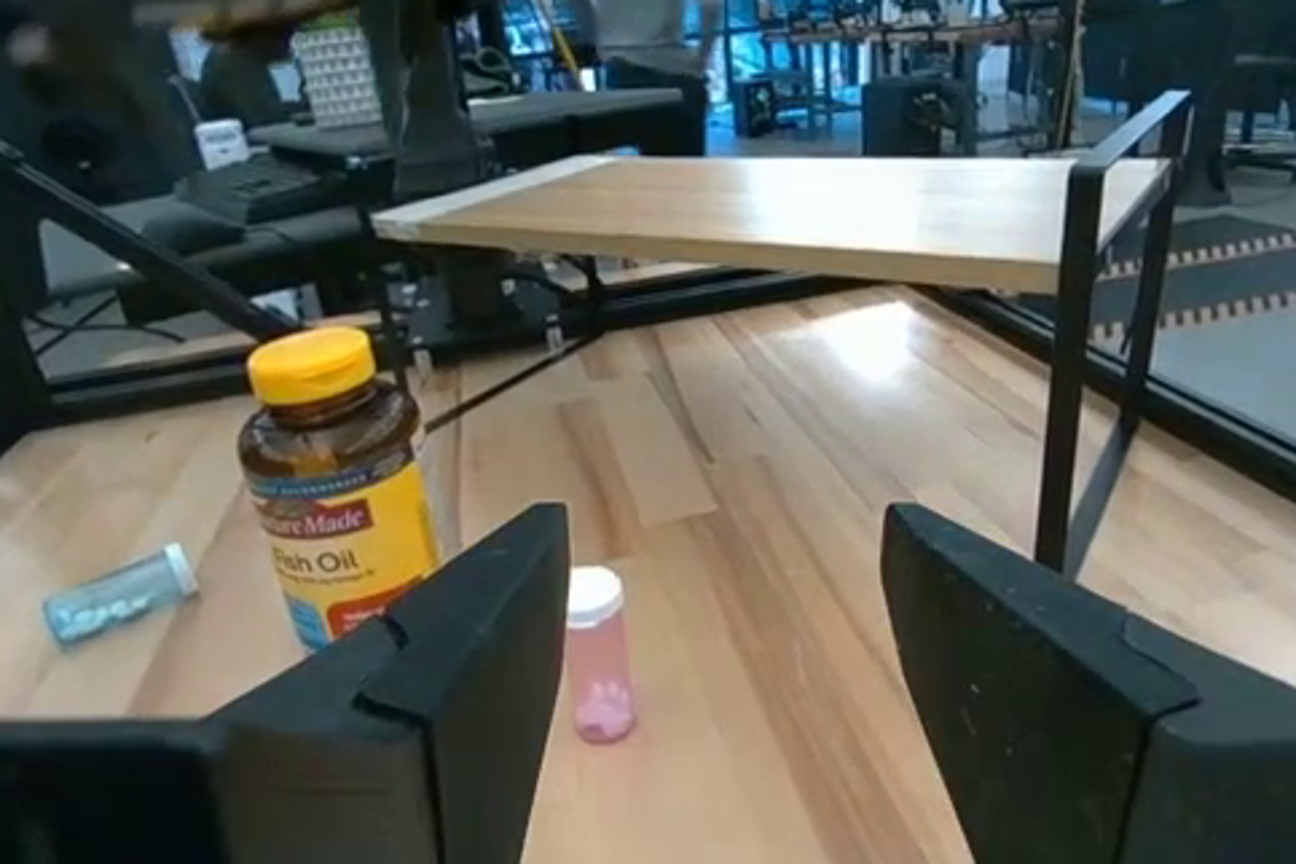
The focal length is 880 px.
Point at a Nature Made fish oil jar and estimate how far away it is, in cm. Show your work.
Pixel: (328, 438)
Opposite edges: (255, 507), (413, 456)
Apparent size = sqrt((413 - 255)^2 + (507 - 456)^2) = 166 px
Real size ≈ 5.9 cm
Distance from the camera = focal length * real size / apparent size = 880 * 5.9 / 166 = 31.3 cm
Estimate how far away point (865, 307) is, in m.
0.714
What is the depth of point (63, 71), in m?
0.322
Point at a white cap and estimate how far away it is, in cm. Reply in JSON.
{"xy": [597, 591], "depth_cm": 29.6}
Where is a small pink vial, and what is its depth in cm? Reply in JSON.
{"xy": [597, 653], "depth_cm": 29.9}
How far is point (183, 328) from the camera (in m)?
0.876
